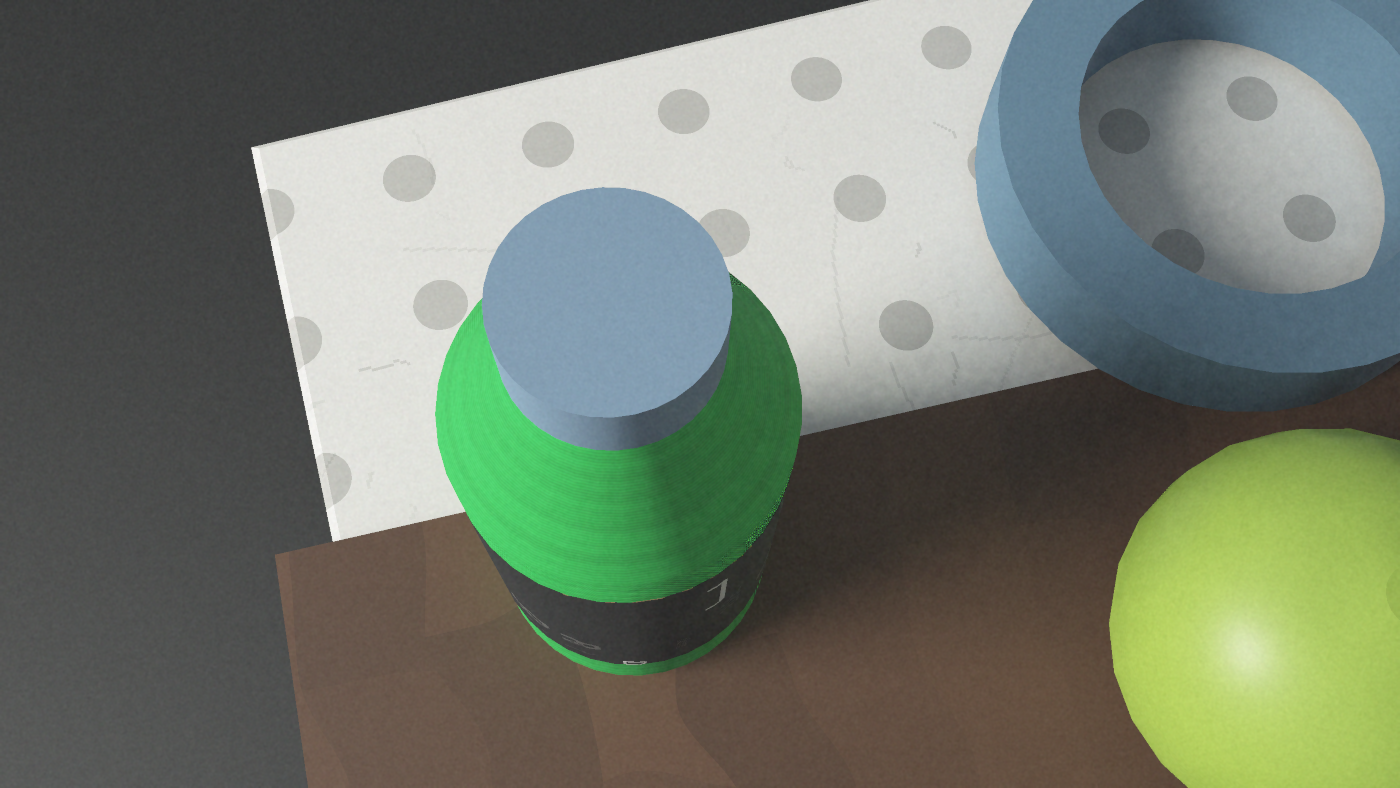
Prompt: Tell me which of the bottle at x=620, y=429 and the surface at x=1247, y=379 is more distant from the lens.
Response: surface at x=1247, y=379

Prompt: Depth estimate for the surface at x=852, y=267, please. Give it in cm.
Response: 31.1

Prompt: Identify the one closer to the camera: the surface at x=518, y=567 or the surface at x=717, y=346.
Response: surface at x=717, y=346

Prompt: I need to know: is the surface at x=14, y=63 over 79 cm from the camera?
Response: yes

